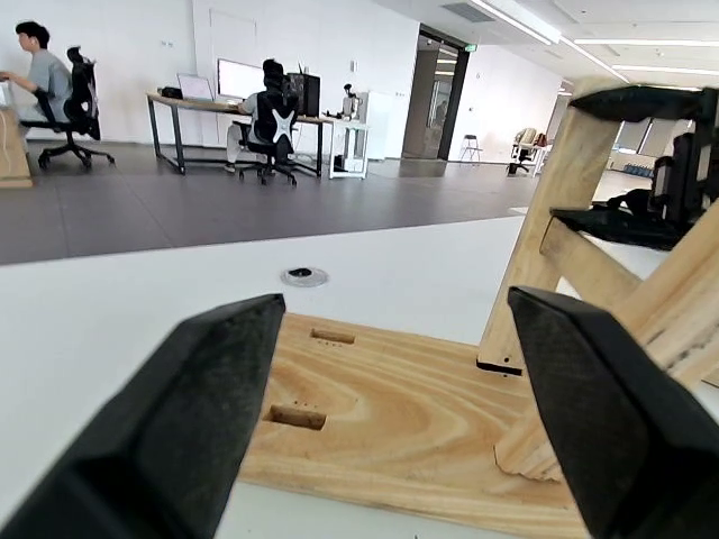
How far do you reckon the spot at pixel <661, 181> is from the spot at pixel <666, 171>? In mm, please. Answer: ~6 mm
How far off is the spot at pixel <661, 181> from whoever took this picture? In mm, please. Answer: ~203 mm
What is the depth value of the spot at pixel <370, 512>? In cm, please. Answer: ~18.1 cm
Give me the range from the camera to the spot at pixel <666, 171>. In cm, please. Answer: ~20.0 cm
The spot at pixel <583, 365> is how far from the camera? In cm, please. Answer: ~6.4 cm
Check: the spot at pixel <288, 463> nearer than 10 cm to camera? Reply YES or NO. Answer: NO
